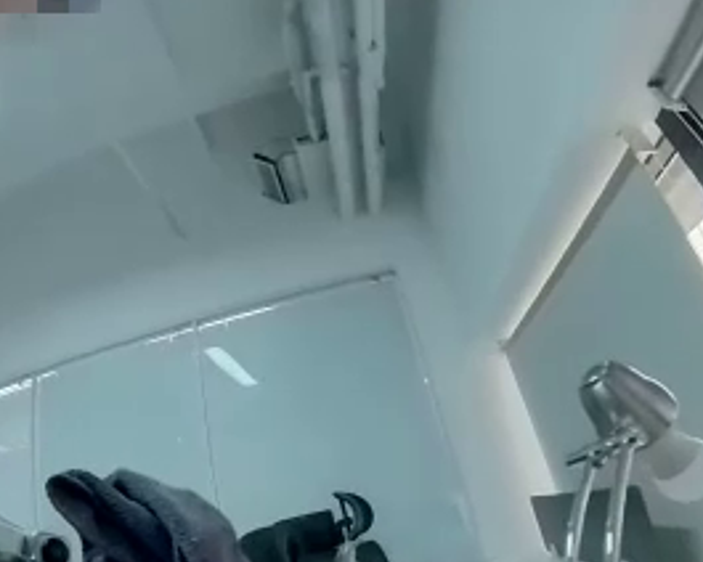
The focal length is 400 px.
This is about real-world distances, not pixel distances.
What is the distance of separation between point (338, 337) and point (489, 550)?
142.0cm

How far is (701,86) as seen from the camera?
0.661m

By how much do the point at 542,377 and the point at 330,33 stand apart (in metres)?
1.711

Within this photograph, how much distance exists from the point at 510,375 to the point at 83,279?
297.1 cm

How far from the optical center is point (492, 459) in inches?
71.84

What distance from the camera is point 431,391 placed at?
2060 mm

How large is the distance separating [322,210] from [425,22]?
132.3cm

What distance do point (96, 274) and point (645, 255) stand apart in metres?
3.173

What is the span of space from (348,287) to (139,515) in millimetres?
2309

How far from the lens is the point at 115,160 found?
3.140m

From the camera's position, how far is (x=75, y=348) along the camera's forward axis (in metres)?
2.476

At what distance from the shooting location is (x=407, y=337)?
2.238 m

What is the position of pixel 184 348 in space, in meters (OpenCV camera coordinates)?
(-1.026, 0.379, 2.362)

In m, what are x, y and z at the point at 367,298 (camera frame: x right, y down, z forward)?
(0.093, 0.099, 2.395)

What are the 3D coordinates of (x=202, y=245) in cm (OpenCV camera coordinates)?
(-100.1, -26.4, 272.5)

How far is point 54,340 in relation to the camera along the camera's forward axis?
2539mm

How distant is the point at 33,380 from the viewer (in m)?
2.398

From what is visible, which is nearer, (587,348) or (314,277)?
(587,348)

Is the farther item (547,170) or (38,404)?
(38,404)

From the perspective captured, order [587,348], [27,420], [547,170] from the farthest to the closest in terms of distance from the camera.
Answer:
[27,420] > [587,348] > [547,170]

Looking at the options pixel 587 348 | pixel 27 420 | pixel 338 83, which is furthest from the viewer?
pixel 27 420

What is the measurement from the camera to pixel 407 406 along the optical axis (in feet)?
6.665

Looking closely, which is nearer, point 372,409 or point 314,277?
point 372,409
